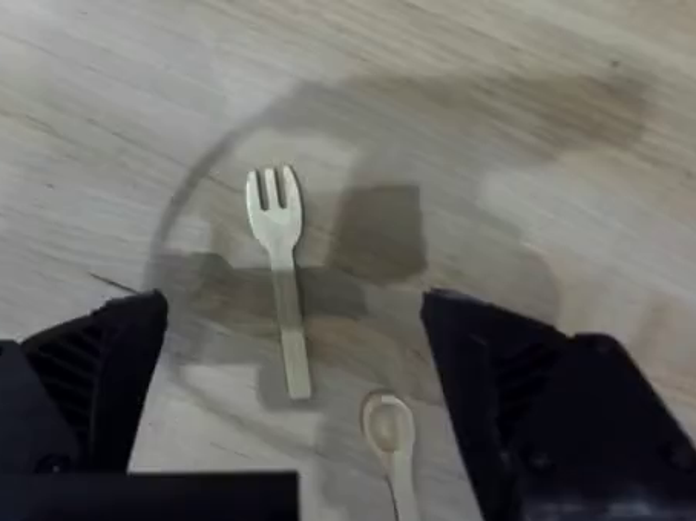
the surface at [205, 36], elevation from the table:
0.0 centimeters.
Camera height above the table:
26.6 centimeters.
